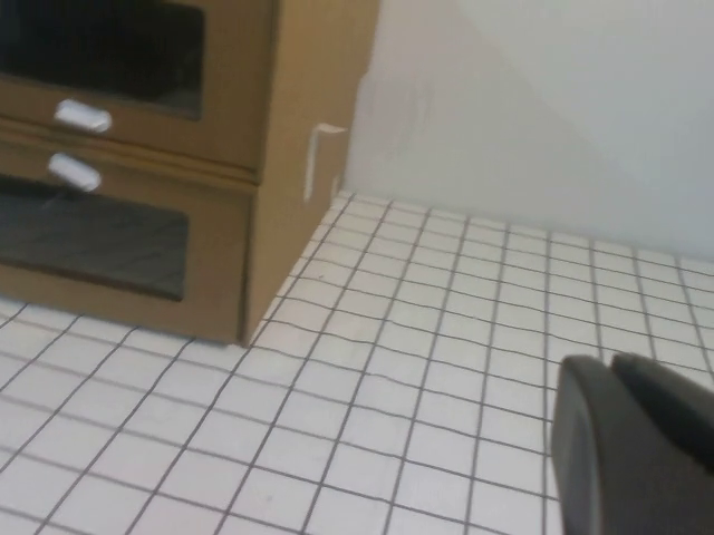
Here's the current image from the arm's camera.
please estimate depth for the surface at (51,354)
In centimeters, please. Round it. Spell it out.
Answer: Fifty-one centimetres.
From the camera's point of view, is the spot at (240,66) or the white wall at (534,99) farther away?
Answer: The white wall.
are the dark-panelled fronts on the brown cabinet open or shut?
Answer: shut
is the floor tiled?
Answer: Yes, the floor is covered in square tiles.
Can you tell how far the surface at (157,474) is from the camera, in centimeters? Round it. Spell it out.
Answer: Forty-three centimetres.
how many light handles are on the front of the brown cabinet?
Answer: There are two light handles on the cabinet front.
